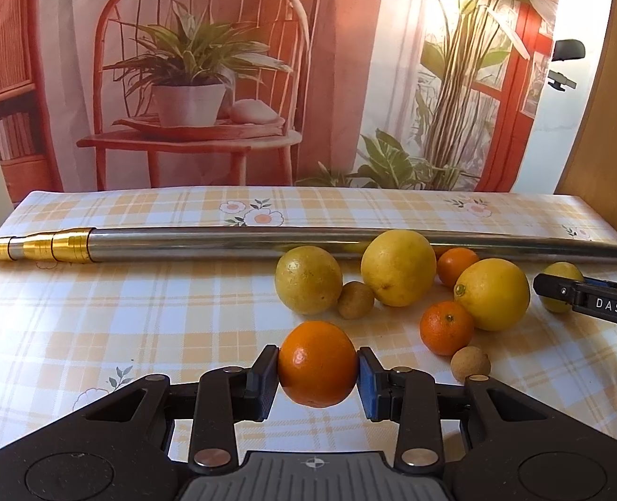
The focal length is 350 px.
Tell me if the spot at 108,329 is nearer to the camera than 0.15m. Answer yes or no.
no
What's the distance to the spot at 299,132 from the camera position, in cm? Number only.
65.4
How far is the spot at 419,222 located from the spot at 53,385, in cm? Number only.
36.3
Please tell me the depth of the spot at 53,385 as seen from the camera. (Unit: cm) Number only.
17.3
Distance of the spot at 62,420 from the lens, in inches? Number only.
2.3
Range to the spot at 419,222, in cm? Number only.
36.5
